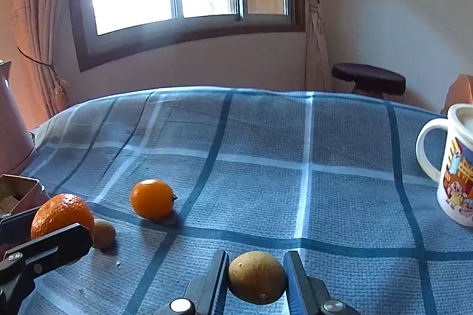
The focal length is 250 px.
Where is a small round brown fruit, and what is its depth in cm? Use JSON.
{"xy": [257, 277], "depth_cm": 10.0}
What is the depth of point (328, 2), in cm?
174.2
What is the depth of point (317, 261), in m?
0.166
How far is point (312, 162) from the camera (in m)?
0.258
